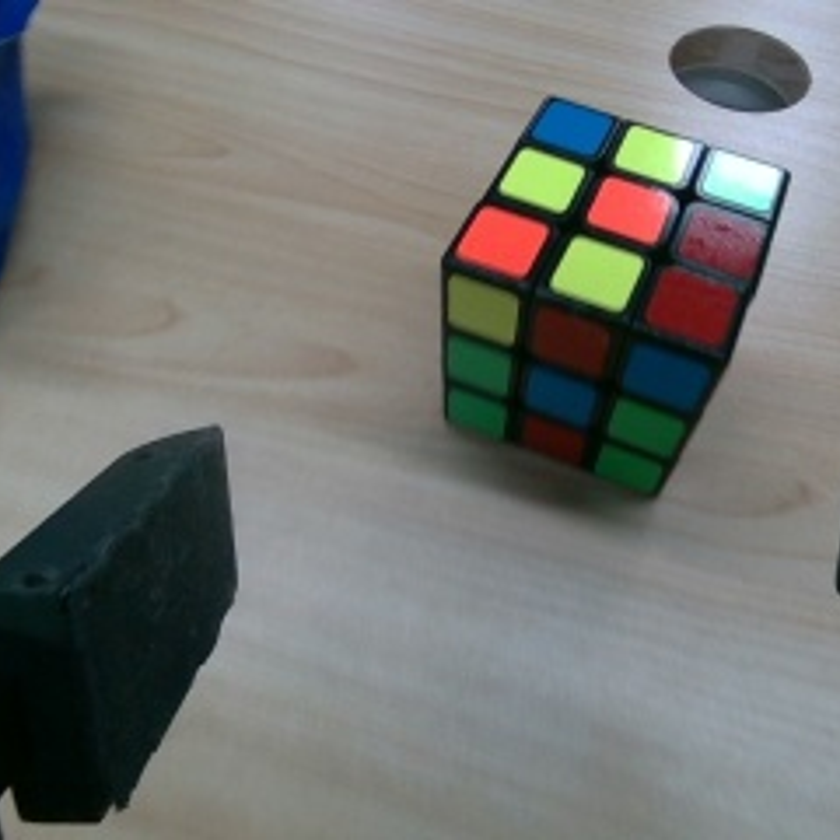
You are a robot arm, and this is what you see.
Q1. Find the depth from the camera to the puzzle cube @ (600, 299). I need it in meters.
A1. I'd estimate 0.144 m.

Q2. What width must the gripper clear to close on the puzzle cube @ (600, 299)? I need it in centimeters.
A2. Somewhere near 5.6 cm.

